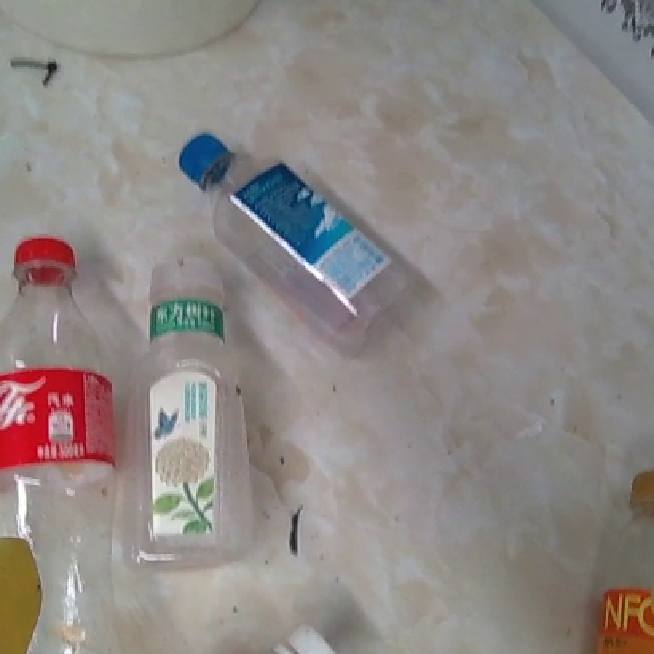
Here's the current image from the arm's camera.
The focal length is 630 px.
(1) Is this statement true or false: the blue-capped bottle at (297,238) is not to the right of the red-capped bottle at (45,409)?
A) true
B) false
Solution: B
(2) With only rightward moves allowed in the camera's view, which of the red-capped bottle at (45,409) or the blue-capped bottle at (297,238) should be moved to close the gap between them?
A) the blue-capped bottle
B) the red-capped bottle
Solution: B
